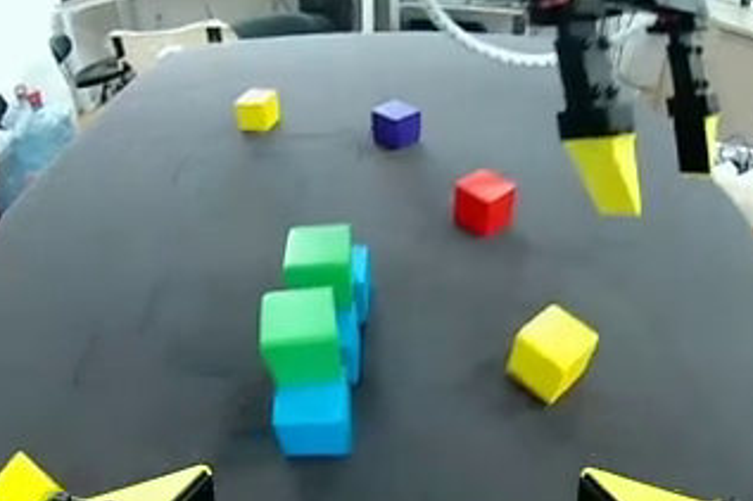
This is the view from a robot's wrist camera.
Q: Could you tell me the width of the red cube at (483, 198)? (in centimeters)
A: I'd put it at 4.1 centimeters.
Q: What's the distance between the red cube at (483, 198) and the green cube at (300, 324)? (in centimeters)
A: Estimated: 16.8 centimeters.
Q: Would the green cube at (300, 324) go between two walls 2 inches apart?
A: yep
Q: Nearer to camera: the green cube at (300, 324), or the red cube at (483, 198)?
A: The green cube is in front.
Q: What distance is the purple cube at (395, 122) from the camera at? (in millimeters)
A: Estimated at 405 millimeters.
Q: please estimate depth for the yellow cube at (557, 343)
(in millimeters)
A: About 230 millimeters.
